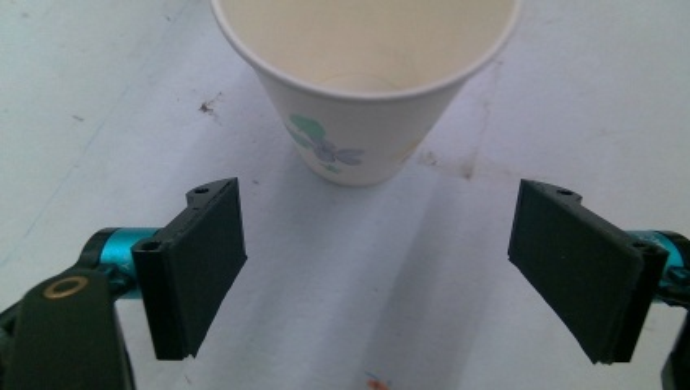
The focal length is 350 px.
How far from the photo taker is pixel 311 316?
133mm

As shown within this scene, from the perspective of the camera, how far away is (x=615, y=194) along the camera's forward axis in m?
0.149

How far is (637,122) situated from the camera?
0.160 meters

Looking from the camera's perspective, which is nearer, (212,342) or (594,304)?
(594,304)

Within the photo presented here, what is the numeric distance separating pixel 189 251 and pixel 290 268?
0.068 metres

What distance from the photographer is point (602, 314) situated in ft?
0.234

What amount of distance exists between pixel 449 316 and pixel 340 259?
0.153ft

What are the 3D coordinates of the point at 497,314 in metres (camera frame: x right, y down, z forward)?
(0.058, 0.045, 0.134)

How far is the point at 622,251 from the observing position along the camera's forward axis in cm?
6.7

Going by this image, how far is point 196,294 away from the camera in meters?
0.076

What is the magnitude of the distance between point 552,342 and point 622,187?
0.243 ft

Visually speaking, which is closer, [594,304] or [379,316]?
[594,304]

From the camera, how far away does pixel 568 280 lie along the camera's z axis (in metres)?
0.081

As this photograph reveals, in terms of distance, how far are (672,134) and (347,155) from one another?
0.513 feet

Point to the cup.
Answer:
[366,90]

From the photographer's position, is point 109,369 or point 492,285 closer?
point 109,369

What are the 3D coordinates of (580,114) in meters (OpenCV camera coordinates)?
(0.108, -0.037, 0.161)

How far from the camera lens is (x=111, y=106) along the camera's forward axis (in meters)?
0.161
